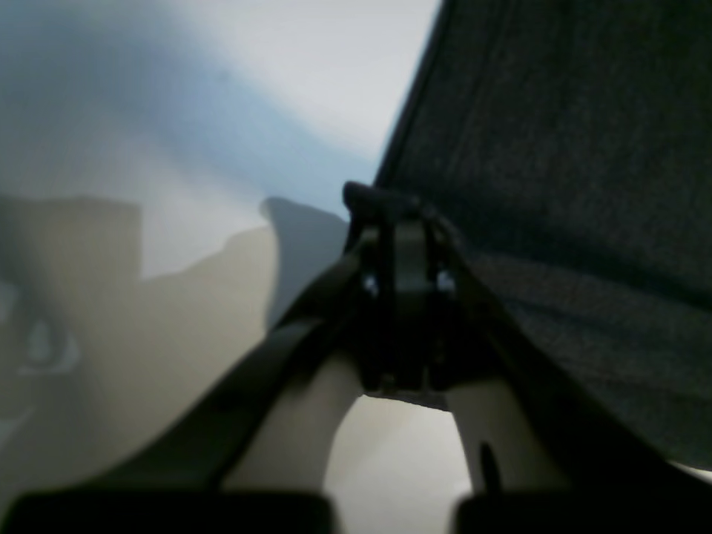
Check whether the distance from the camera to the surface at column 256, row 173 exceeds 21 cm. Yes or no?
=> No
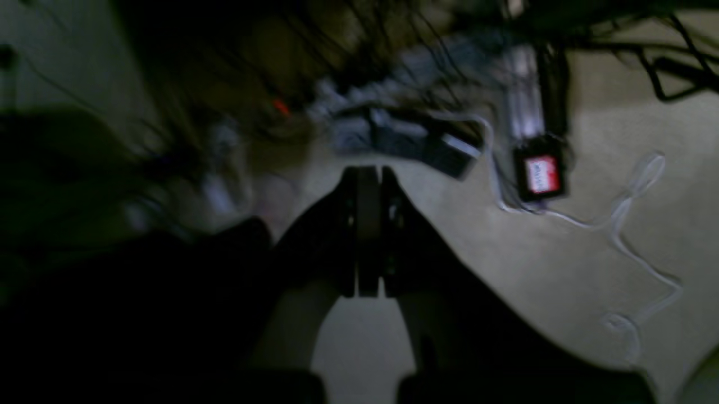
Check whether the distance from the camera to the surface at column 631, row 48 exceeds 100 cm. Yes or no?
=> No
